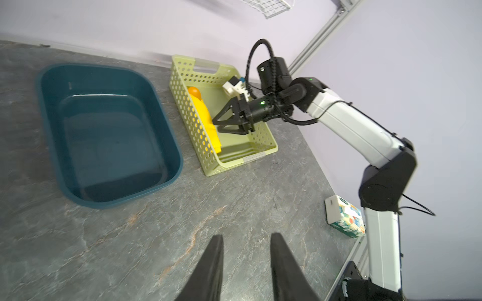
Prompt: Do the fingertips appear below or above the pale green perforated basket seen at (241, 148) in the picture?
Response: Below.

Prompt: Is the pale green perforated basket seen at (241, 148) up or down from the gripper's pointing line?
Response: Down.

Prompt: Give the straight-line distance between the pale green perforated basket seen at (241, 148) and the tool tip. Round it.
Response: 42 cm.

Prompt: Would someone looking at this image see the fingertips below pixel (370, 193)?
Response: Yes.

